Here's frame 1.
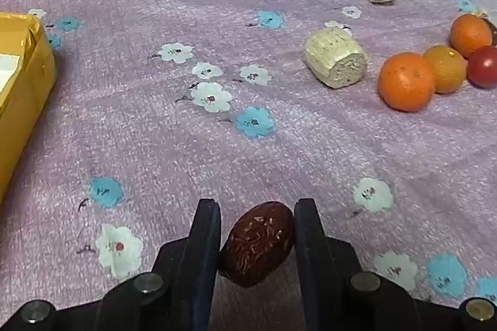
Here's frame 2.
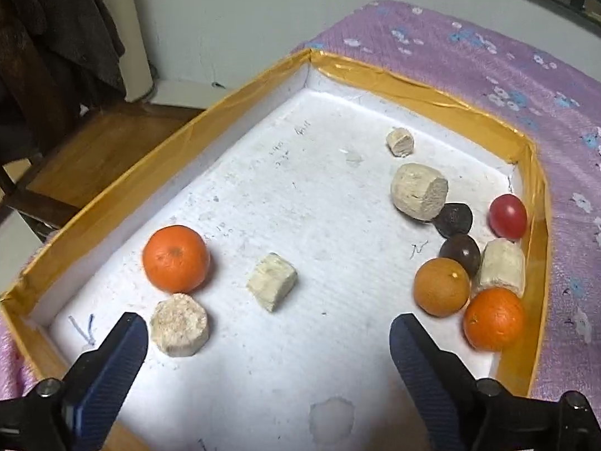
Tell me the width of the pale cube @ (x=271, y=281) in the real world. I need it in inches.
around 1.0 in
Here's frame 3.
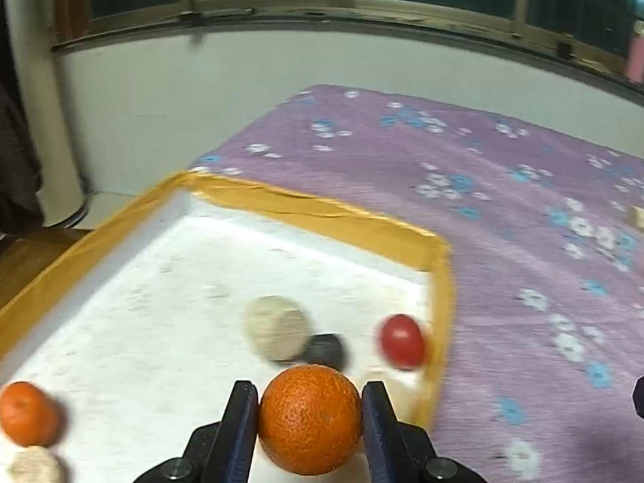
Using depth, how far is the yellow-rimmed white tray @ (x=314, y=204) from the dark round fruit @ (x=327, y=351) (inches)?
around 4.7 in
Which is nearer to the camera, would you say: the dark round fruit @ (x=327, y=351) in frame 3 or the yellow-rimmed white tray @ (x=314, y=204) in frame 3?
the dark round fruit
